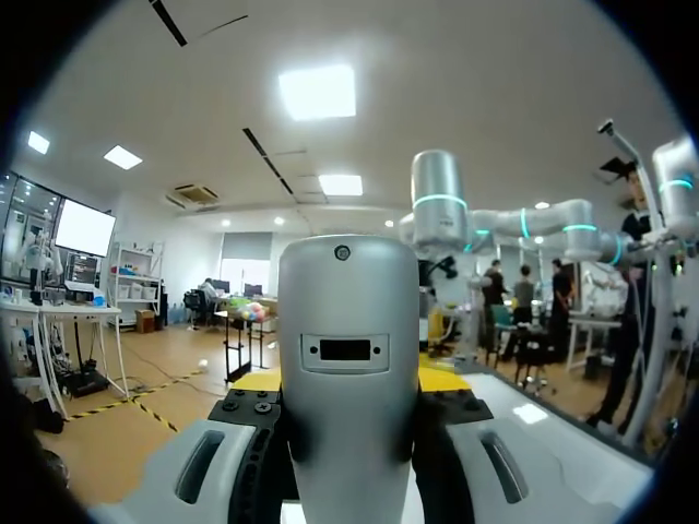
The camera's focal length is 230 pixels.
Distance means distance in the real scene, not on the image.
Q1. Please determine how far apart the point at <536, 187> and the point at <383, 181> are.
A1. 2.41 meters.

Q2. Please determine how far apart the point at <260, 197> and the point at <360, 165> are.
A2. 1.99 meters.

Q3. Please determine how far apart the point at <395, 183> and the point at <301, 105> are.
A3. 1.95 meters.

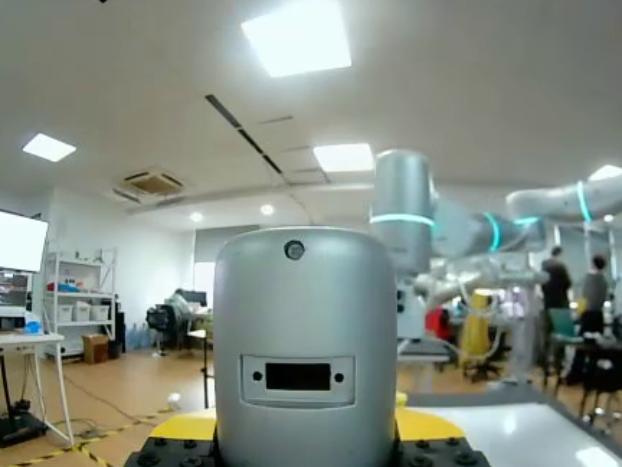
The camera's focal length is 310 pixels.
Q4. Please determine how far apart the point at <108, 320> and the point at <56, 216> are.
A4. 1.81 meters.

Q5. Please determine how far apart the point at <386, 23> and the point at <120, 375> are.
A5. 4.28 meters.

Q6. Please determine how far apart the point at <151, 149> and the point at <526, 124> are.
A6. 3.87 meters.

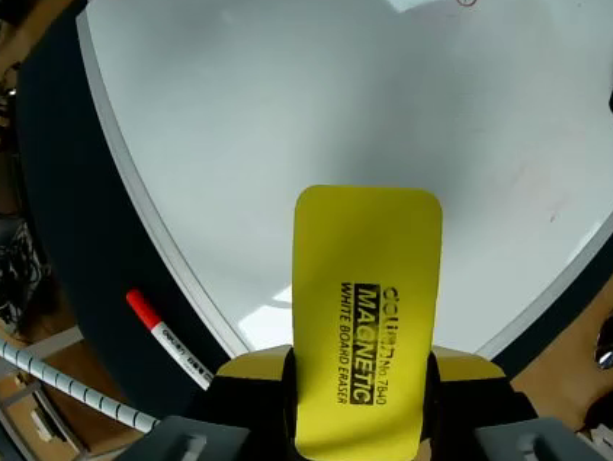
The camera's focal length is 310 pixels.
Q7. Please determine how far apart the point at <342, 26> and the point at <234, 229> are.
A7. 0.18 meters.

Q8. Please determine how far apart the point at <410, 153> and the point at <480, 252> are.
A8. 0.09 meters.

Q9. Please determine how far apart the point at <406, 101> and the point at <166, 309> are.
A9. 0.26 meters.

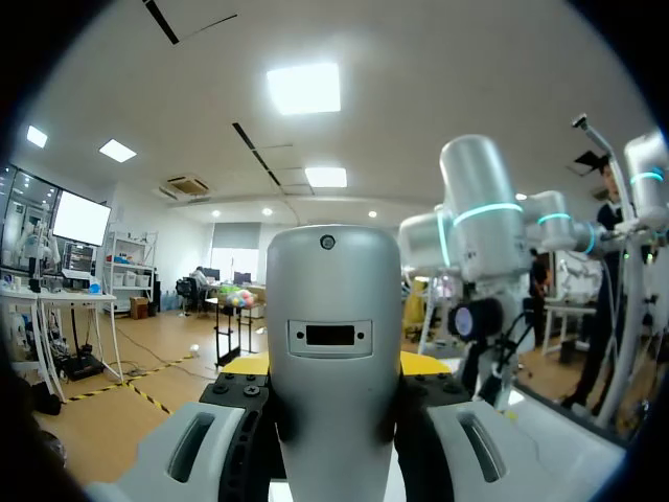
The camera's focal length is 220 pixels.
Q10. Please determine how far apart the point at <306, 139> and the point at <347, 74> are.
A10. 1.09 meters.

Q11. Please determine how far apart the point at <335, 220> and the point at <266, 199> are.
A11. 1.77 meters.

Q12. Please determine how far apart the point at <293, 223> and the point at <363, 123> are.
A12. 3.65 meters.

